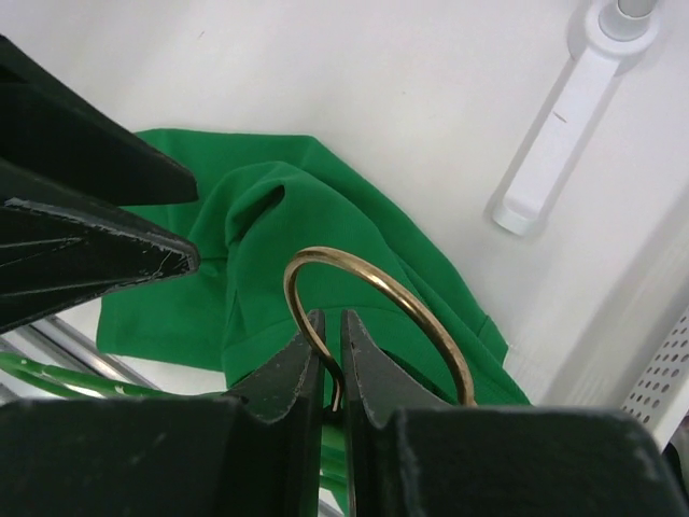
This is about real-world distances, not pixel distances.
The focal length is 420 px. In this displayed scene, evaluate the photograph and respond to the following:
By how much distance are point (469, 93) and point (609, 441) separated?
361mm

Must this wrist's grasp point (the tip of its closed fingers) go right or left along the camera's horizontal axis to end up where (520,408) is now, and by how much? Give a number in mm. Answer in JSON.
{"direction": "right", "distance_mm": 18}

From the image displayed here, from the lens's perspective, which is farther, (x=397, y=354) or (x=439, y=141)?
(x=439, y=141)

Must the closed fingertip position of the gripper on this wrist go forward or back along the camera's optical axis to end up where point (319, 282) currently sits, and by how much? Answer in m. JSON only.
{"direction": "forward", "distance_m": 0.131}

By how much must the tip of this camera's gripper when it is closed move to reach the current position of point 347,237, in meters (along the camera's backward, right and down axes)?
(-0.131, 0.006, -0.036)

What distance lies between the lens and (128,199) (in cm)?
17.1

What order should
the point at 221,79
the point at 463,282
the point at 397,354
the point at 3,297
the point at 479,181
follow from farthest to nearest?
the point at 221,79, the point at 479,181, the point at 463,282, the point at 397,354, the point at 3,297

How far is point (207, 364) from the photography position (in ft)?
1.074

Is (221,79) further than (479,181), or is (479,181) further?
(221,79)

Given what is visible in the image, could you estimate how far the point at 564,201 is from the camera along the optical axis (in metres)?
0.331

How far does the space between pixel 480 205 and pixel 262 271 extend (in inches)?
7.07

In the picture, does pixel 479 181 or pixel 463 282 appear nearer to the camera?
pixel 463 282

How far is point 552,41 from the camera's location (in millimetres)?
349

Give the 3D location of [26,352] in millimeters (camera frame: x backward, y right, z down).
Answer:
(-346, -264, 75)

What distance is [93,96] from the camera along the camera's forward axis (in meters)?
0.374

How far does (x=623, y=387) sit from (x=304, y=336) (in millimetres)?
302

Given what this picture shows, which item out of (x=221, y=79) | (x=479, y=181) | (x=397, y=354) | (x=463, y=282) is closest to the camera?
(x=397, y=354)

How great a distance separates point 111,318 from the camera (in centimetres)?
33.4

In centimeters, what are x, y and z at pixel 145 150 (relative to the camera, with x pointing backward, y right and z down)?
(-15.9, -7.5, -4.2)

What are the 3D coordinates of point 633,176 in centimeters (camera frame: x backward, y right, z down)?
(-33.0, 22.9, -6.8)

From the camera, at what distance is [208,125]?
0.362 meters

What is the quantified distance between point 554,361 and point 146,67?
0.422 meters

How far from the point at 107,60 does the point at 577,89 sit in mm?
402

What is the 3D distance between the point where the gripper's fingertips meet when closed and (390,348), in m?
0.125

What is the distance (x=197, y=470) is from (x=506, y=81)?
38.6 cm

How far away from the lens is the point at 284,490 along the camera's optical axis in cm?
5.1

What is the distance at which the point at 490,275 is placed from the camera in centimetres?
32.8
